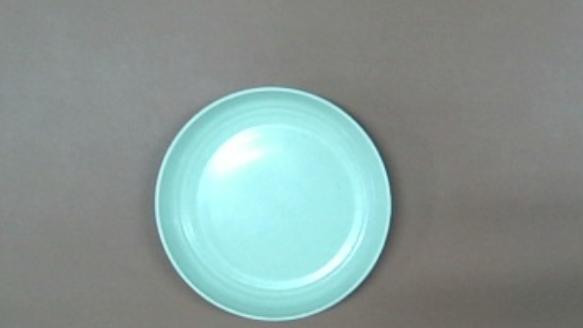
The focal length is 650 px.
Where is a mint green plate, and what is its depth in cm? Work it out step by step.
Pixel: (272, 188)
Endpoints: (155, 204), (390, 204)
Size in pixels = 390 - 155 = 235 px
Real size ≈ 19.9 cm
Depth = focal length * real size / size in pixels = 650 * 19.9 / 235 = 55.0 cm
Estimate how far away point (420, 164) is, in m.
0.576
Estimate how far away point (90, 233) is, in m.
0.569
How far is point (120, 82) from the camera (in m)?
0.555
